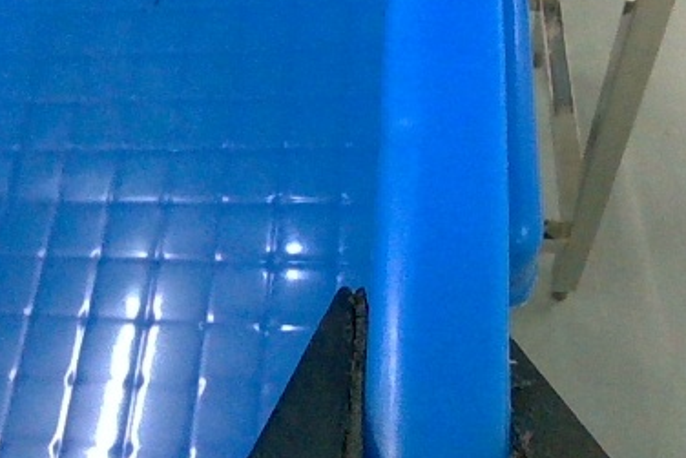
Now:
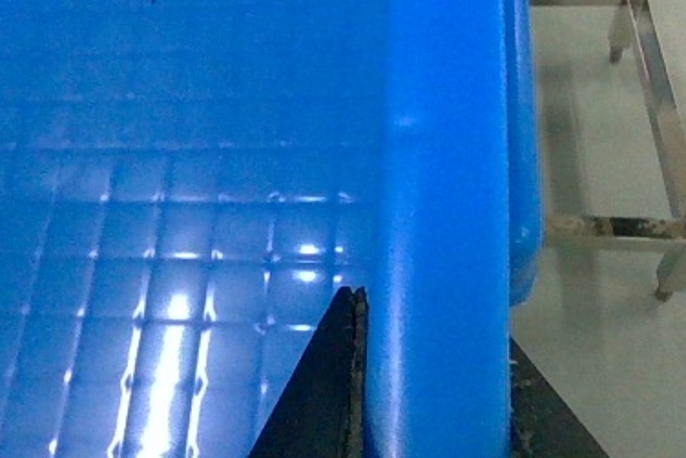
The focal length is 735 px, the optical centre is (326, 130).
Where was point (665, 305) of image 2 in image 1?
[560, 305]
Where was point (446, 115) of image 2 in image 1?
moved
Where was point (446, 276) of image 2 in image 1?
on the gripper
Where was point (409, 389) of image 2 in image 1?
on the gripper
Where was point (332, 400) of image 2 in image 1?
on the gripper
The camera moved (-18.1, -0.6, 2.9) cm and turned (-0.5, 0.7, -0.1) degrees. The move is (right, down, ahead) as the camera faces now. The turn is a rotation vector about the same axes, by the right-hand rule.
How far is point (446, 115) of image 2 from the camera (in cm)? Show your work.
Same point in image 1: it moved, so can't triangulate
Estimated depth ≈ 8.7 cm
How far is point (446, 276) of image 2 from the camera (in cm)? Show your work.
Same point in image 1: it moves with the camera, so can't triangulate
Estimated depth ≈ 7.9 cm
